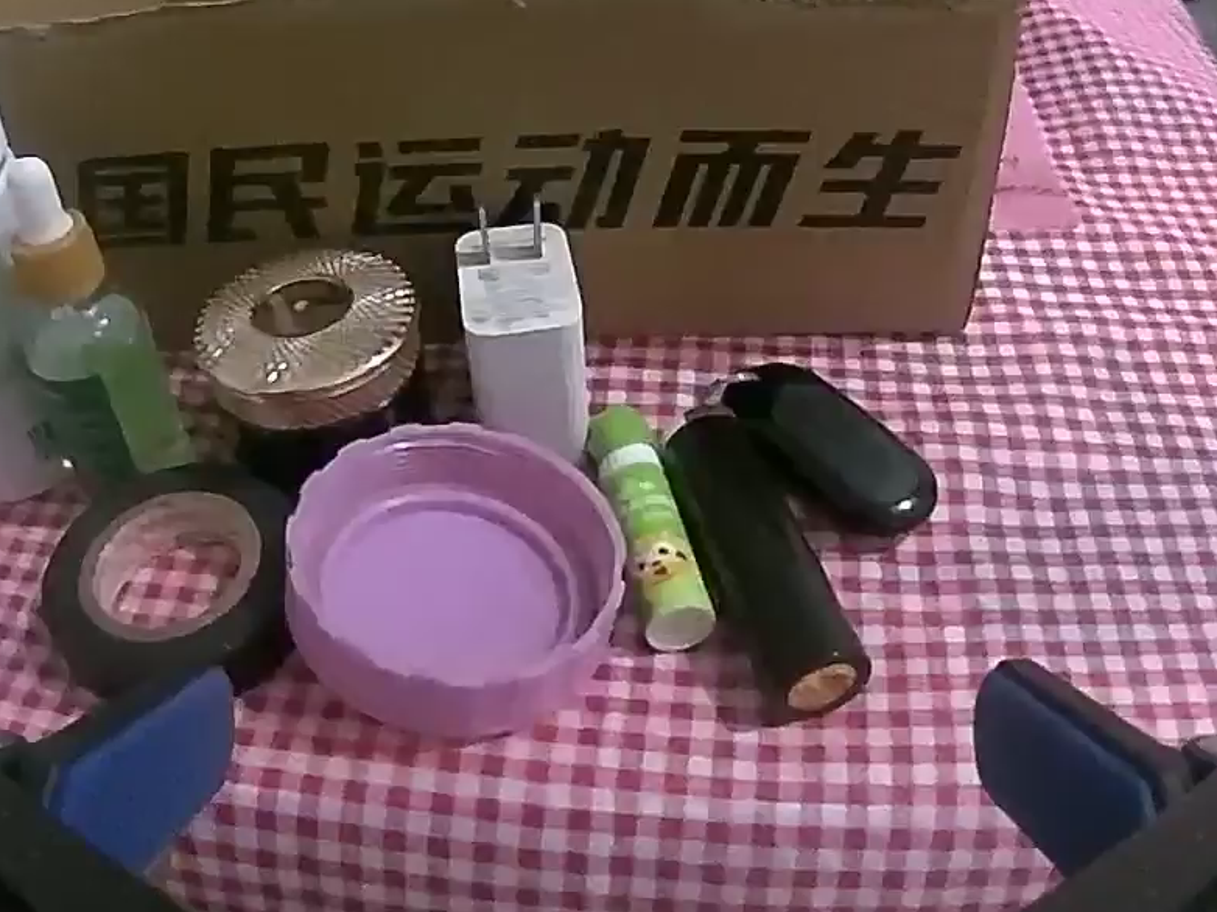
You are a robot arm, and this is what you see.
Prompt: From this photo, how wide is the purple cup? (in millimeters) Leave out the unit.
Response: 72

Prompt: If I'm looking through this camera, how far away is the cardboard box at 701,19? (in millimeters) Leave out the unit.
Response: 252

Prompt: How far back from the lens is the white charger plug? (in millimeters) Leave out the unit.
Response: 272

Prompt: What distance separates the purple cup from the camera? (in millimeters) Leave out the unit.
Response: 260

